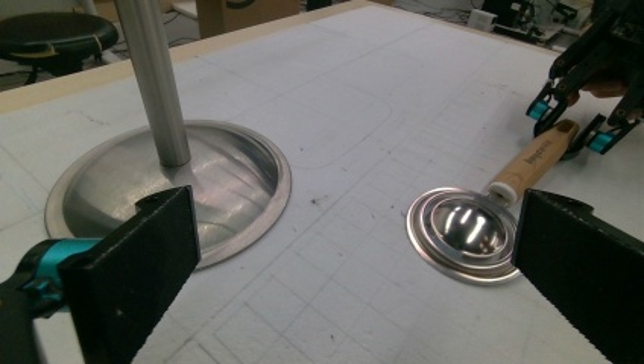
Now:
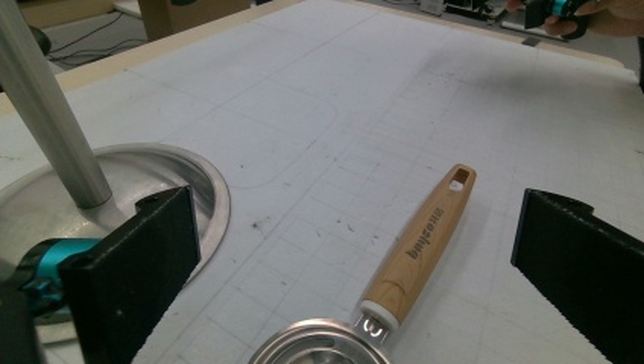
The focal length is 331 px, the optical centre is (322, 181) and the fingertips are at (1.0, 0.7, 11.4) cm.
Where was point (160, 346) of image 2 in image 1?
[227, 293]
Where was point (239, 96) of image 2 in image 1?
[299, 88]
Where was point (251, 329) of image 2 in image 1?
[310, 290]
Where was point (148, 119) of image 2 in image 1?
[215, 100]
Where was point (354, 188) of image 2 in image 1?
[407, 180]
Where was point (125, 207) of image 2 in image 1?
[198, 172]
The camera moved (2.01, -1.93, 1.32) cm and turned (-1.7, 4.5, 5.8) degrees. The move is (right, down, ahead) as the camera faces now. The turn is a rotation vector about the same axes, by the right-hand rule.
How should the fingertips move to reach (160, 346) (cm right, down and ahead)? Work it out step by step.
Same point in image 1: (227, 293)
Lens distortion: small
Without the rotation = (227, 293) rotated by (1.7, -4.5, -5.8) degrees = (211, 295)
Shift in x = 211 - 160 = 51 px
Pixels from centre = 211 - 322 = -111 px
Depth = (focal length × move right - pixels from centre × move ahead) / shift = (331 × 2.01 - (-111) × 1.32) / 51 = (665.31 - (-146.52)) / 51 = 811.83 / 51 = 15.9 cm
Right of the camera = (x - centre x) × depth / focal length = (160 - 322) × 15.9 / 331 = -7.8 cm
Down from the camera = (y - centre y) × depth / focal length = (346 - 181) × 15.9 / 331 = 7.9 cm
From the fingertips = (right, down, depth) - fingertips = (-7.8, 7.9, 15.9) - (1.0, 0.7, 11.4) = (-8.8, 7.2, 4.5) cm
Is that point where the fingertips would close? no
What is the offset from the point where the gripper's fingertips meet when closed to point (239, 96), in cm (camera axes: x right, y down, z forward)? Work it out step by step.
Same point in image 1: (299, 88)
Lens distortion: small
Without the rotation = (299, 88) rotated by (1.7, -4.5, -5.8) degrees = (262, 81)
Shift in x = 262 - 239 = 23 px
Pixels from centre = 262 - 322 = -60 px
Depth = (focal length × move right - pixels from centre × move ahead) / shift = (331 × 2.01 - (-60) × 1.32) / 23 = (665.31 - (-79.2)) / 23 = 744.51 / 23 = 32.4 cm
Right of the camera = (x - centre x) × depth / focal length = (239 - 322) × 32.4 / 331 = -8.1 cm
Down from the camera = (y - centre y) × depth / focal length = (96 - 181) × 32.4 / 331 = -8.3 cm
From the fingertips = (right, down, depth) - fingertips = (-8.1, -8.3, 32.4) - (1.0, 0.7, 11.4) = (-9.1, -9.0, 21.0) cm
Is that point where the fingertips would close? no
